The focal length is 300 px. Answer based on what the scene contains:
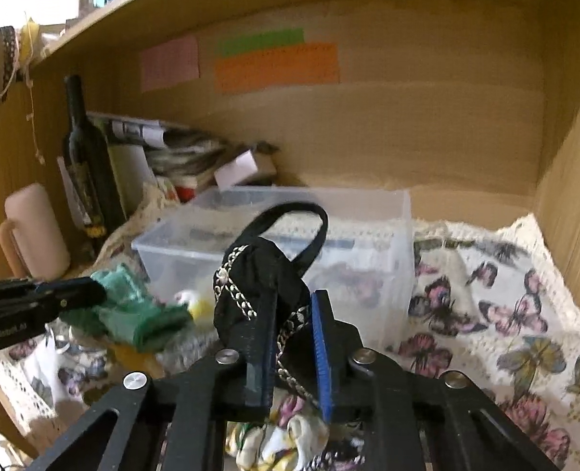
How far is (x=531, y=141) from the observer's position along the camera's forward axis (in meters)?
0.320

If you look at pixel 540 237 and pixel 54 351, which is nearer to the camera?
pixel 54 351

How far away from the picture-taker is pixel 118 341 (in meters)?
0.180

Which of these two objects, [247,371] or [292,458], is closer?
[247,371]

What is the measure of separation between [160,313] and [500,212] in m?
0.482

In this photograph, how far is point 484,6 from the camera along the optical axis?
250mm

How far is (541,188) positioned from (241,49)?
0.520 m

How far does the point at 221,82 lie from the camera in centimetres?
44.6

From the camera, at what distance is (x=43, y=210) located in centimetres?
34.5

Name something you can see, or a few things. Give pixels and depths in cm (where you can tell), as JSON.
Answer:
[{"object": "wooden alcove", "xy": [467, 116], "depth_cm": 34.8}, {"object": "black chain-trimmed pouch", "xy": [260, 288]}, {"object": "crumpled floral fabric", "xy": [279, 442], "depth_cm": 13.9}]

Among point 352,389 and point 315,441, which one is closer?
point 352,389

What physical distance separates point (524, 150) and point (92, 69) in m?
0.790

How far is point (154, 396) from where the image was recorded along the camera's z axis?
6.4cm

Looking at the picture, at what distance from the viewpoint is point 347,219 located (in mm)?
375

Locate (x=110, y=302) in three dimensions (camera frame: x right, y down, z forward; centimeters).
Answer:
(-13.8, 5.3, 19.5)

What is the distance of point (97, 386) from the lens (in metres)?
0.187

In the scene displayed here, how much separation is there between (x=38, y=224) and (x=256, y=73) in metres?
0.424

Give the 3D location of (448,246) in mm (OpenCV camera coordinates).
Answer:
(192, 14, 324)
